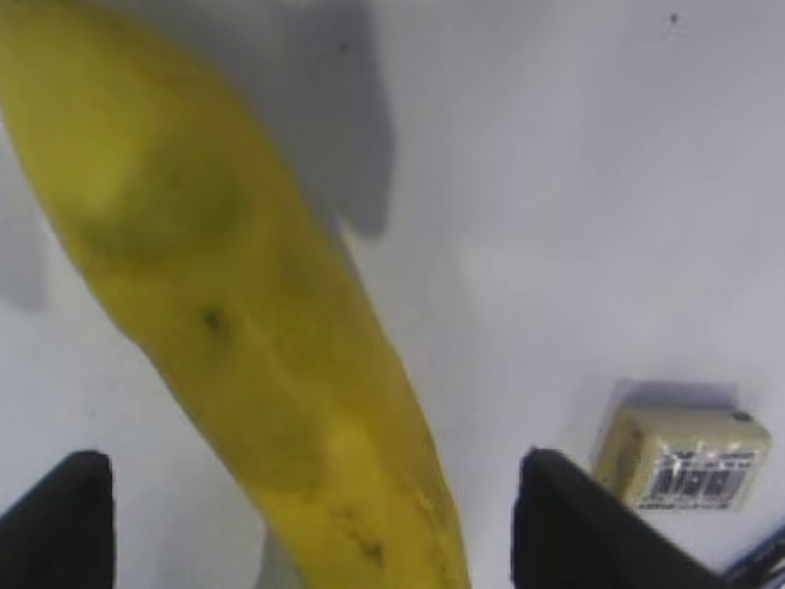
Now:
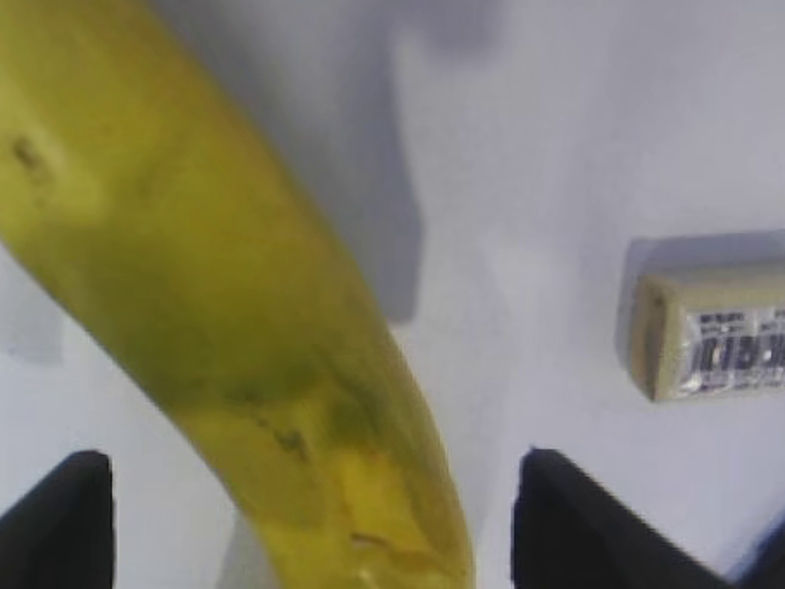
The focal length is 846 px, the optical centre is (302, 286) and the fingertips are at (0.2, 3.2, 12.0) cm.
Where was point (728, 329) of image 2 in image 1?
[683, 464]
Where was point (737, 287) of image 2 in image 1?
[691, 428]
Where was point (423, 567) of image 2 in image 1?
out of view
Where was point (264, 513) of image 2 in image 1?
out of view
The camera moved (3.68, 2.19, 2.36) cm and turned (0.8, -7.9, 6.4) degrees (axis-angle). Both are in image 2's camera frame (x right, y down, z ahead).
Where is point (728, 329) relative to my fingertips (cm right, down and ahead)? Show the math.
In image 1: (683, 464)
Lens distortion: small
Without the rotation = (683, 464) rotated by (-0.8, 7.9, -6.4) degrees = (855, 437)
Parallax in x = 855 - 728 = 127 px
Pixels from centre = 855 - 302 = 553 px
Depth = (focal length · move right - pixels from centre · move ahead) / parallax = (846 · 3.68 - 553 · 2.36) / 127 = (3113.28 - 1305.08) / 127 = 1808.2 / 127 = 14.2 cm
Right of the camera = (x - centre x) · depth / focal length = (728 - 302) · 14.2 / 846 = 7.2 cm
Down from the camera = (y - centre y) · depth / focal length = (329 - 286) · 14.2 / 846 = 0.7 cm
Offset = (right, down, depth) - fingertips = (7.2, 0.7, 14.2) - (0.2, 3.2, 12.0) = (7.0, -2.5, 2.2) cm
Between the fingers? no
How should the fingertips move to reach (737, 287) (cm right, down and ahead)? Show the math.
In image 1: (691, 428)
Lens distortion: small
Without the rotation = (691, 428) rotated by (-0.8, 7.9, -6.4) degrees = (860, 397)
Parallax in x = 860 - 737 = 123 px
Pixels from centre = 860 - 302 = 558 px
Depth = (focal length · move right - pixels from centre · move ahead) / parallax = (846 · 3.68 - 558 · 2.36) / 123 = (3113.28 - 1316.88) / 123 = 1796.4 / 123 = 14.6 cm
Right of the camera = (x - centre x) · depth / focal length = (737 - 302) · 14.6 / 846 = 7.5 cm
Down from the camera = (y - centre y) · depth / focal length = (287 - 286) · 14.6 / 846 = 0.0 cm
Offset = (right, down, depth) - fingertips = (7.5, 0.0, 14.6) - (0.2, 3.2, 12.0) = (7.3, -3.2, 2.6) cm
Between the fingers? no
